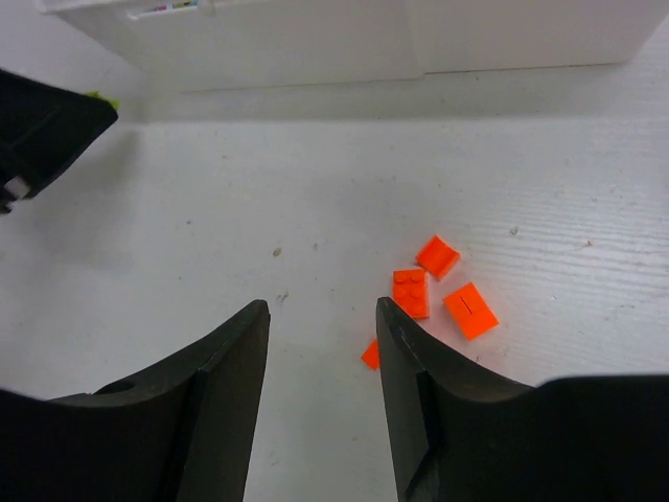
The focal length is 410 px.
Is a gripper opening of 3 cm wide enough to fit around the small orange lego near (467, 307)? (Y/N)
Y
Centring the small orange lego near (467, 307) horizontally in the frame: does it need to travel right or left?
Left
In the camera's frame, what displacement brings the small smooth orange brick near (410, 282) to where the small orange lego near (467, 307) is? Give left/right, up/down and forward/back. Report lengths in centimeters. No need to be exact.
2 cm right, 1 cm down and 2 cm back
